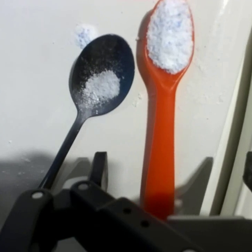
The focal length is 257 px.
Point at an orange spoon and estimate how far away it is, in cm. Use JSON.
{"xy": [166, 109], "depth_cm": 17.2}
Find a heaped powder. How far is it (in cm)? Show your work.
Location: (170, 35)
Endpoints: (146, 37), (192, 37)
Size in the image = 192 - 146 = 46 px
Physical size ≈ 3.0 cm
Distance from the camera = focal length * physical size / size in the image = 257 * 3.0 / 46 = 16.8 cm
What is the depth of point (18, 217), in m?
0.093
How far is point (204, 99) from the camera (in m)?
0.180
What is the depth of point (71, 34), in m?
0.172
